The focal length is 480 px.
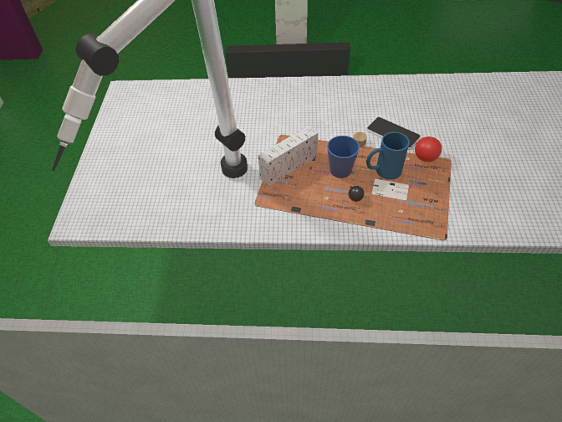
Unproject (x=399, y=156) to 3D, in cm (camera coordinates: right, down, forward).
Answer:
(29.1, -13.3, 119.8)

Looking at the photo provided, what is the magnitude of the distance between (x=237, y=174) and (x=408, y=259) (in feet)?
3.85

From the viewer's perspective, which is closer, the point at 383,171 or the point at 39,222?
the point at 383,171

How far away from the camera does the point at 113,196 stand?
1253 mm

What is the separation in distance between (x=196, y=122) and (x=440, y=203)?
2.396 feet

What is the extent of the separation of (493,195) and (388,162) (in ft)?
0.89

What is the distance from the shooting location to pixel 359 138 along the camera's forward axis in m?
1.33

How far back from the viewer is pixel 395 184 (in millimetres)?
1251

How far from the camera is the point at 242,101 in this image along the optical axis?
1.48 metres

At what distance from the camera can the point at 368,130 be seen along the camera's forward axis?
4.510 feet

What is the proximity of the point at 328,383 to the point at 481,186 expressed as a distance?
67.8cm

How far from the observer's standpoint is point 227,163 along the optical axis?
4.152 feet

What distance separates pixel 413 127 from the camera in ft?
4.55

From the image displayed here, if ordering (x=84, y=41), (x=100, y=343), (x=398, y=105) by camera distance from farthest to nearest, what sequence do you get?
(x=398, y=105) → (x=84, y=41) → (x=100, y=343)

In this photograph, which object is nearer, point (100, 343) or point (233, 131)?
point (100, 343)

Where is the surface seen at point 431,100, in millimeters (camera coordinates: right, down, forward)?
(447, -329, 1456)

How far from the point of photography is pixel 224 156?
4.214ft
